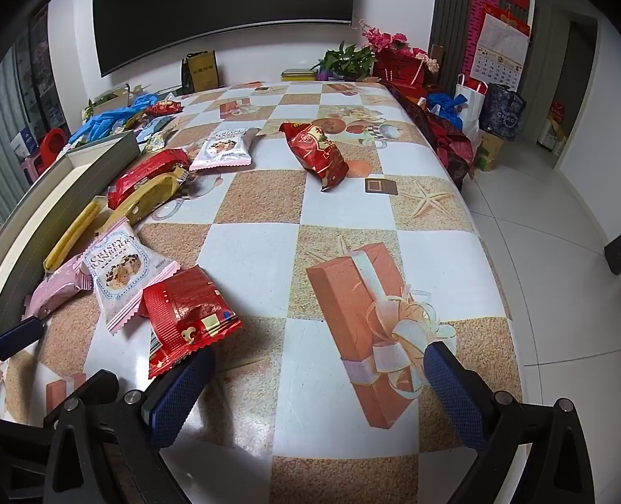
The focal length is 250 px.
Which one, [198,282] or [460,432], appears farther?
[198,282]

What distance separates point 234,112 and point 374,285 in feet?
1.071

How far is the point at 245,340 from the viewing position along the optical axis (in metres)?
0.114

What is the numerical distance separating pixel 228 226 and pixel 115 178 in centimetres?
19.9

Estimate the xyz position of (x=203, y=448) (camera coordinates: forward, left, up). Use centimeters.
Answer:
(7.9, 4.8, -8.4)

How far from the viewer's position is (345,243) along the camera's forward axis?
0.153m

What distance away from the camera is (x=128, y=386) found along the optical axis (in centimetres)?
9.4

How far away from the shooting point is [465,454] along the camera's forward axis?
0.232ft

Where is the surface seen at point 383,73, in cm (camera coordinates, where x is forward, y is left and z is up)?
(109.9, -38.3, 98.4)

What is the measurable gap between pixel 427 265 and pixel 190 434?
15.4cm

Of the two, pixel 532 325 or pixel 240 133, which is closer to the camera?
pixel 240 133

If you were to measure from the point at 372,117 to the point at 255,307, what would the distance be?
11.16 inches

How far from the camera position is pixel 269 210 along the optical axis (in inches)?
6.80

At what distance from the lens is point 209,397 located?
0.095m

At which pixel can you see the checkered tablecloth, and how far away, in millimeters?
(254,253), 149 millimeters

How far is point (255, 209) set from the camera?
0.174 metres

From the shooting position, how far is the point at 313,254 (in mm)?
148

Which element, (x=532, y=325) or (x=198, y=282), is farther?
(x=532, y=325)
